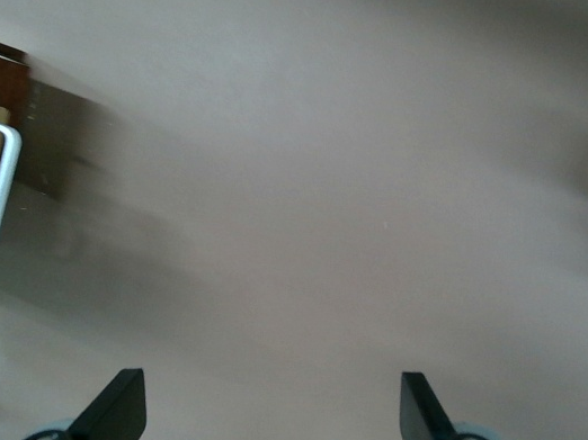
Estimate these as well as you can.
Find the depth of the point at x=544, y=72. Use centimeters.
55.4 cm.
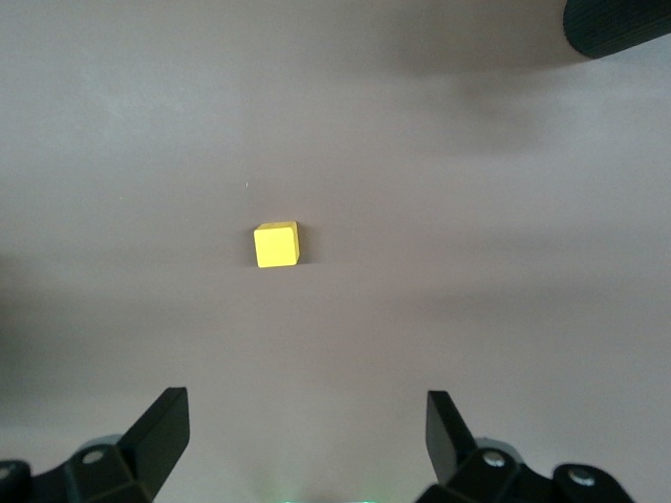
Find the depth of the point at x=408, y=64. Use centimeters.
50.6 cm.
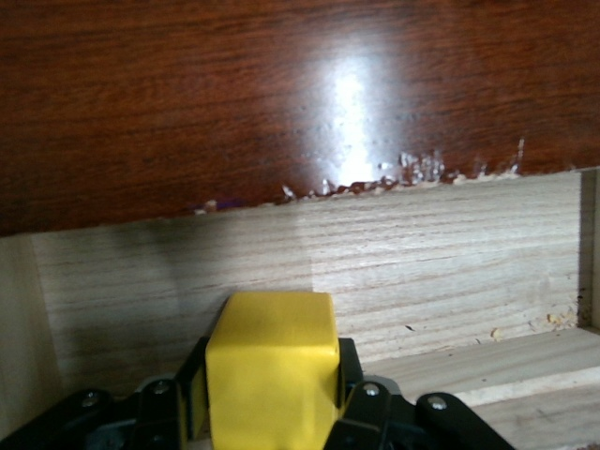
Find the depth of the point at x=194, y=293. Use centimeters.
18.5 cm.
